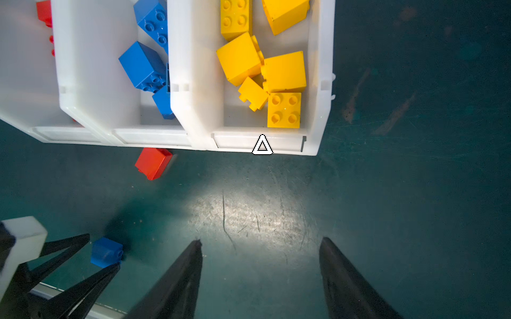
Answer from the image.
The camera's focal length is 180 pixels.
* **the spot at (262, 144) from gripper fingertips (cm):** 10.5
